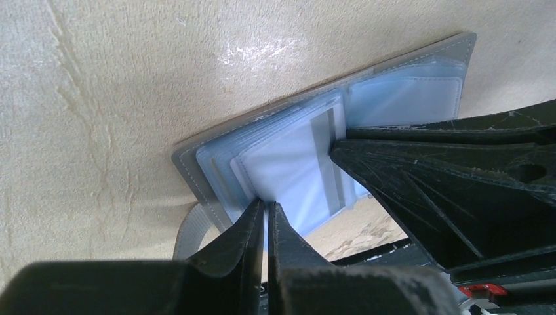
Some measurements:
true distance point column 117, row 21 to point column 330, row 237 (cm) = 20
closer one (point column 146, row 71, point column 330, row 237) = point column 146, row 71
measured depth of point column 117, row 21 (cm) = 9
